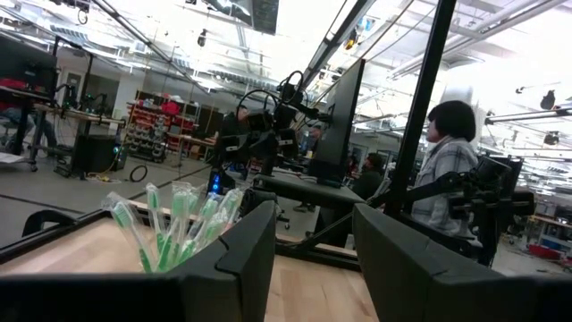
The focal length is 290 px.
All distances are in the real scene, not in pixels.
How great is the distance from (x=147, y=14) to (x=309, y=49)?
2.52 m

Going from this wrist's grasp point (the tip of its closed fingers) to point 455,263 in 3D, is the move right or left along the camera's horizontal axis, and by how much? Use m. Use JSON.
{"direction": "right", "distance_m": 0.026}

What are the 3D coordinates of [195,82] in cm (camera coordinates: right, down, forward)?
(-151.2, -131.3, 467.9)

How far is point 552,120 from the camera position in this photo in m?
3.89

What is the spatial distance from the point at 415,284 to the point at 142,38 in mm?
5278

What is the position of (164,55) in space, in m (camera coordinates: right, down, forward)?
(-1.951, -1.715, 4.538)

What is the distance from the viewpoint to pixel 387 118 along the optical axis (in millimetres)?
4590

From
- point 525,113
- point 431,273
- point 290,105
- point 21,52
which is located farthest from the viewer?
point 525,113

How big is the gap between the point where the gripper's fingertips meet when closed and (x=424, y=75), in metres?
0.70

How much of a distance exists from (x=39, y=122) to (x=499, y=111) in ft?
19.13

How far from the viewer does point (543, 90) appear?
381.7 centimetres

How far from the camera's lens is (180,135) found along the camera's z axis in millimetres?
4286

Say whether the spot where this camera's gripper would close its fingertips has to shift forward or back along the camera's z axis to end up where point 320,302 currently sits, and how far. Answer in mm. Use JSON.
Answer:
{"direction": "forward", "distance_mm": 347}

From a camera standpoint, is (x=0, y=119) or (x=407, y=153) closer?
(x=407, y=153)

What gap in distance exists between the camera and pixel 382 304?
0.267ft

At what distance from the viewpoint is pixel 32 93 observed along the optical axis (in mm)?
3137

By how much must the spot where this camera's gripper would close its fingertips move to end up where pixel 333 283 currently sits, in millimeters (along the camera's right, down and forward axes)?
(72, 199, 416)

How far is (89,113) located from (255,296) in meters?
4.34

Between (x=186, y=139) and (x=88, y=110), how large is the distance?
4.135 ft

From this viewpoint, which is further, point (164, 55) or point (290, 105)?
point (164, 55)

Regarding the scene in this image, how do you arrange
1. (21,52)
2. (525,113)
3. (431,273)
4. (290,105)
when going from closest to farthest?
(431,273) < (290,105) < (21,52) < (525,113)

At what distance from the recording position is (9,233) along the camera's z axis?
1648mm

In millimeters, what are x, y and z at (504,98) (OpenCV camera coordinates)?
(2956, -889, 3920)

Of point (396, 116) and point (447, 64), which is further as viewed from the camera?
point (396, 116)

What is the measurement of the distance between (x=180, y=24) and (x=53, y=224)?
4.71 m

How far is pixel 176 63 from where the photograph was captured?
15.110ft

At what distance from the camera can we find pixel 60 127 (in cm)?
358.8
